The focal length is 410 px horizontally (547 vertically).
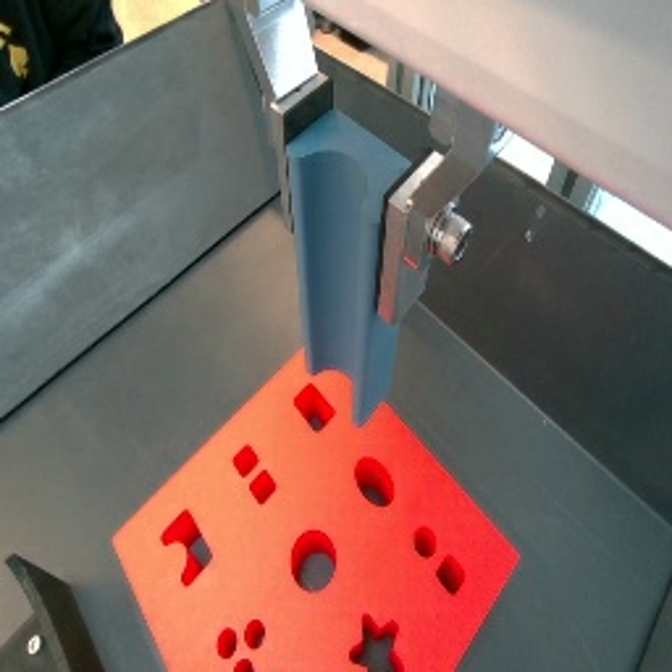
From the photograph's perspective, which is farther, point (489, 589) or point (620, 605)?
point (620, 605)

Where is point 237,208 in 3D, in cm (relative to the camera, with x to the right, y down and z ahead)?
(-12.2, -12.8, 55.1)

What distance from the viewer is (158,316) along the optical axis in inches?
19.24

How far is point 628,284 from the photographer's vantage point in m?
0.304

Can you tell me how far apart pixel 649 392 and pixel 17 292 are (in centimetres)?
61.0

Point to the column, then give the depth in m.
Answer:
(334, 253), 0.154 m

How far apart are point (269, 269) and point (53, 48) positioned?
53.0 centimetres

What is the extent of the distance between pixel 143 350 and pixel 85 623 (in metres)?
0.211

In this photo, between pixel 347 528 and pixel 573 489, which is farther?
pixel 573 489

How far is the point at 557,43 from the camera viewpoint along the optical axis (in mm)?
60

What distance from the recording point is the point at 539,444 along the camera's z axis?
1.308 ft

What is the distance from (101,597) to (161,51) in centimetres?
46.8

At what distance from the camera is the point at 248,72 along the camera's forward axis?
22.15 inches

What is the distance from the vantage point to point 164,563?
315mm

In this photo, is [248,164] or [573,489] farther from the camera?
[248,164]

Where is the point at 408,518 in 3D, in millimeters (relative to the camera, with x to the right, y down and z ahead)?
(63, 108, 323)

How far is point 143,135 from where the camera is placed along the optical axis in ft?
1.637

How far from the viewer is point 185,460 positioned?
0.404 metres
